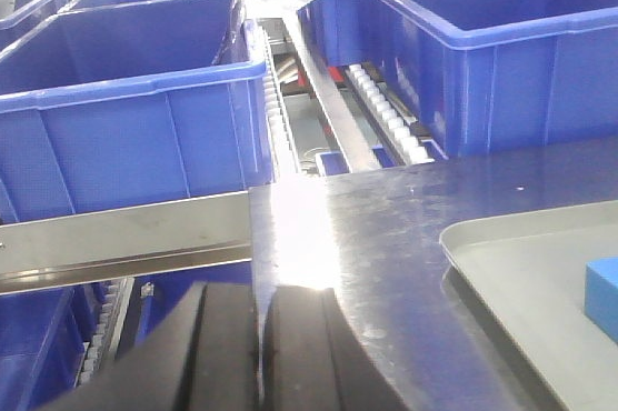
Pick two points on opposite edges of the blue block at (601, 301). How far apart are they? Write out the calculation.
Actual size ≈ 3.9 cm
Edge pixels: (601, 259), (601, 328)
Size in the image = 328 − 259 = 69 px
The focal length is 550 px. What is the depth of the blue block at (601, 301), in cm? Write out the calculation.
Depth = focal length × actual size ÷ size in the image = 550 × 3.9 ÷ 69 = 31.1 cm
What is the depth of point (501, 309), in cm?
34.9
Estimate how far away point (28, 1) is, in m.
1.31
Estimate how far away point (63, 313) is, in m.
1.12
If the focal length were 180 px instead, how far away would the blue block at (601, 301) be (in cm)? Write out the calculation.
Depth = focal length × actual size ÷ size in the image = 180 × 3.9 ÷ 69 = 10.2 cm
